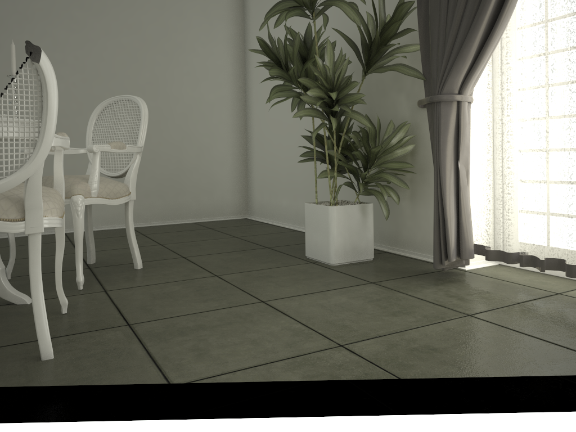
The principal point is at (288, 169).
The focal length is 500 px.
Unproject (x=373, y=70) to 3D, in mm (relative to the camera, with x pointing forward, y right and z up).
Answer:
(2897, 500, 574)

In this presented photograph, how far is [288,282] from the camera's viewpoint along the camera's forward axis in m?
2.56

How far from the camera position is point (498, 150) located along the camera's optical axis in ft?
8.24

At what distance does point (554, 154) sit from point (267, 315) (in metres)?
1.48

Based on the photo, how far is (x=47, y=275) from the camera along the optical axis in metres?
2.82

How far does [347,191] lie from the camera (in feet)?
12.4

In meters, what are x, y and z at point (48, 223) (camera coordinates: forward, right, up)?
(1.67, -0.80, -0.18)

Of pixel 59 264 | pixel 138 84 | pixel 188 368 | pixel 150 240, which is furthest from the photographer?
pixel 138 84

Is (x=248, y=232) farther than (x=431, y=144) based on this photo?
Yes

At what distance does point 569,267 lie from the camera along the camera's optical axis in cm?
216

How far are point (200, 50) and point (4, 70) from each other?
1809mm

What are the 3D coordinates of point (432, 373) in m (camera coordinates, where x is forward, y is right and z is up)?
(1.46, 0.43, -0.60)

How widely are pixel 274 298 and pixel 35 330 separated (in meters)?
0.98

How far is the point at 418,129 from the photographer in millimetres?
3097

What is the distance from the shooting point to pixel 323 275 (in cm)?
271

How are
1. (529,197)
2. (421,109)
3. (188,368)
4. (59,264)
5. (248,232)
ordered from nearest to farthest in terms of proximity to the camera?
(188,368) → (59,264) → (529,197) → (421,109) → (248,232)

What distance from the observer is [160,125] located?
4.97 m

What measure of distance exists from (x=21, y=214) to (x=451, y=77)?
1953mm

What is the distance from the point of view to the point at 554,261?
2287mm

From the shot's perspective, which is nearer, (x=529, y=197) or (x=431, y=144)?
(x=529, y=197)

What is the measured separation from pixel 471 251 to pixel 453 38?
1057 mm

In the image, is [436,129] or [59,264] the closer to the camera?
[59,264]

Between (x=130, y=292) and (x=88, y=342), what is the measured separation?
26.1 inches
